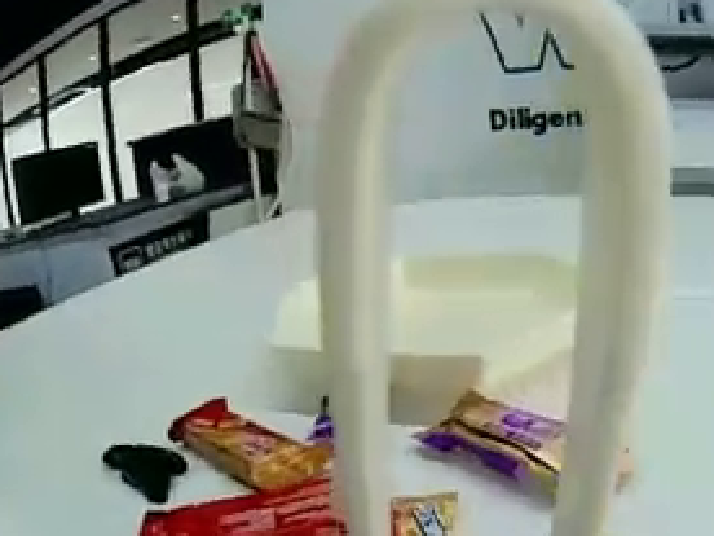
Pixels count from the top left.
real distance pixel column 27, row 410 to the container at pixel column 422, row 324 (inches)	11.4
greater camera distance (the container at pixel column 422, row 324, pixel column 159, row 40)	pixel column 159, row 40
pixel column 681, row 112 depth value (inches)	69.0
